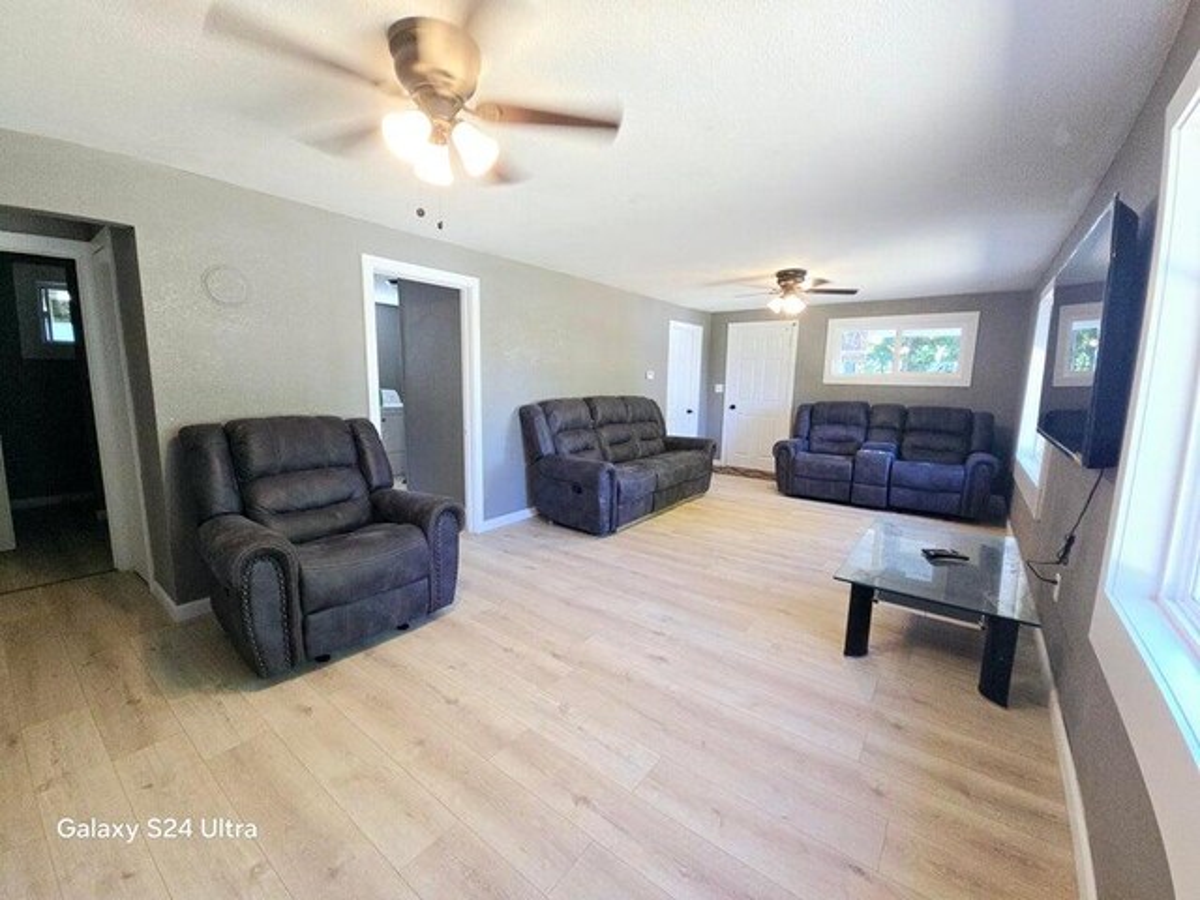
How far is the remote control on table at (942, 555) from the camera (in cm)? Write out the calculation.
Edges: (922, 554), (968, 555)
True size ≈ 24.4 cm
Apparent size = √((968 - 922)² + (555 - 554)²) = 46 px
Focal length ≈ 490 px
Distance from the camera = focal length × true size / apparent size = 490 × 24.4 / 46 = 259.9 cm
